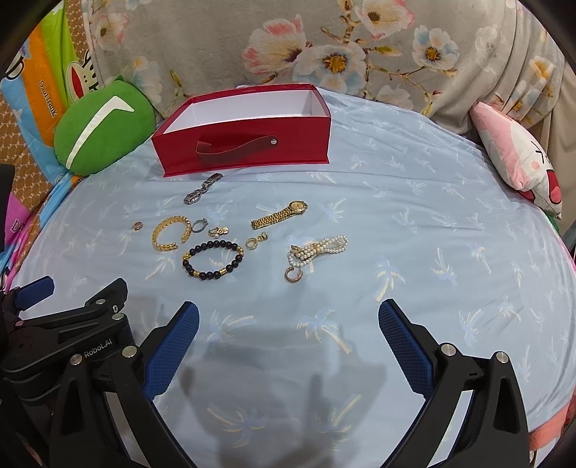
**How much depth separates the point at (111, 241) from the point at (341, 115)? Round it.**
How much farther the point at (341, 115) is than the point at (111, 241) from the camera: 10 inches.

**How much depth separates the point at (298, 427) from the point at (147, 258)? Round it.**
How much farther the point at (147, 258) is than the point at (298, 427) from the camera: 5 inches.

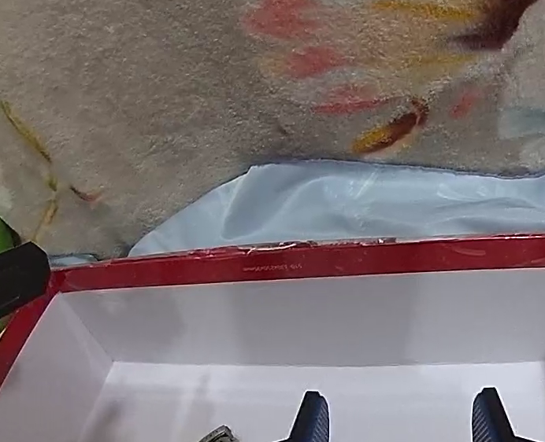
**How much depth separates the point at (143, 263) from the point at (138, 146)? Round it.**
How much farther the point at (138, 146) is than the point at (143, 263) from the camera: 4 inches.

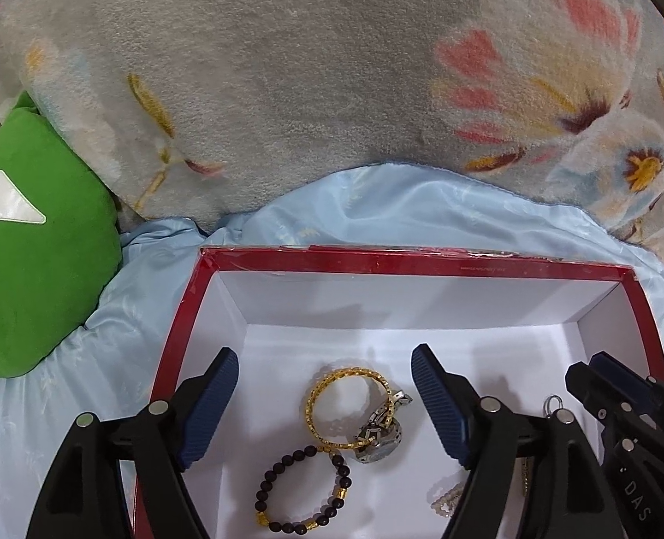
**How much depth separates the point at (453, 389) from the point at (373, 149)? Round it.**
How much farther the point at (373, 149) is than the point at (453, 389) from the camera: 5 inches.

